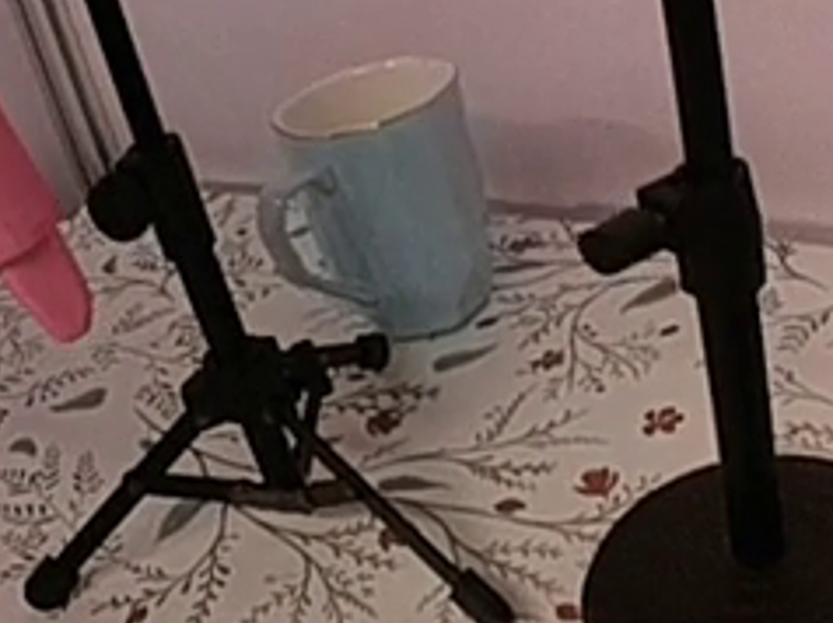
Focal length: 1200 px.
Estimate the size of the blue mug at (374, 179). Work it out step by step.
Physical size: about 12.0 cm
Endpoints: (374, 64), (374, 323)
Apparent size = 323 - 64 = 259 px
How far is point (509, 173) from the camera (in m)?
0.67
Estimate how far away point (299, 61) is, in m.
0.72
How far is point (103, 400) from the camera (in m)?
0.56
